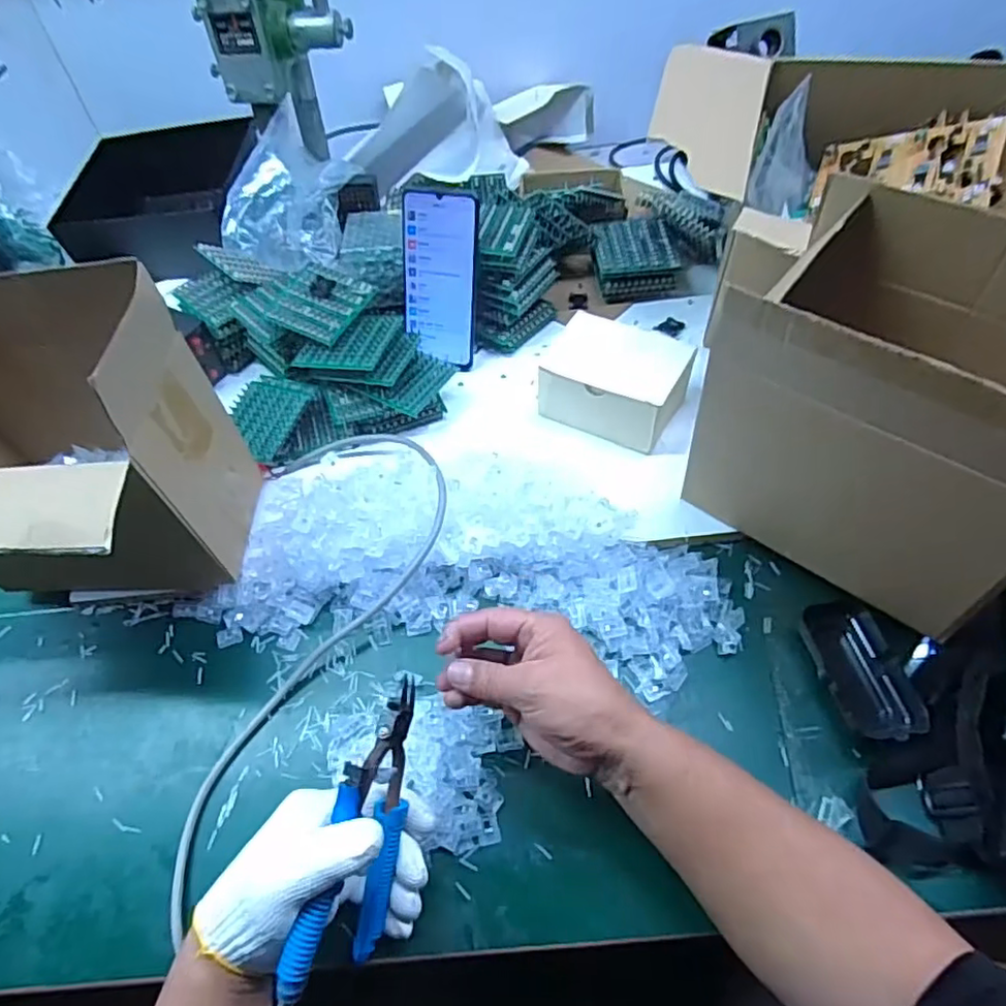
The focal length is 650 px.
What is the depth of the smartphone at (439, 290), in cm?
64.8
